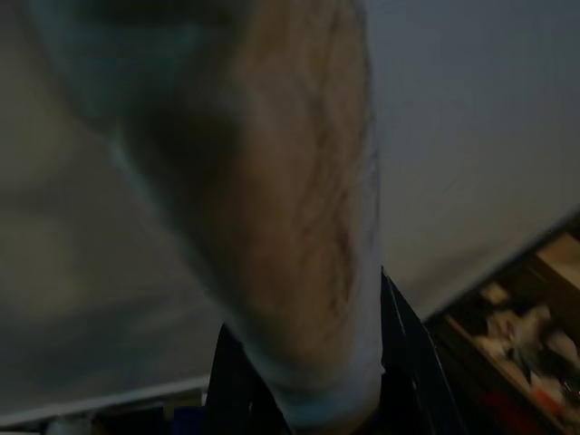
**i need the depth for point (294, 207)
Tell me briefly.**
Looks like 0.074m.

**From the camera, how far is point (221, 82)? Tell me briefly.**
Approximately 0.075m.

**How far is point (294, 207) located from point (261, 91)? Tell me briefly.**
Looks like 0.024m.

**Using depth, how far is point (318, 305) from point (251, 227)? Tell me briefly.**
Looks like 0.021m.

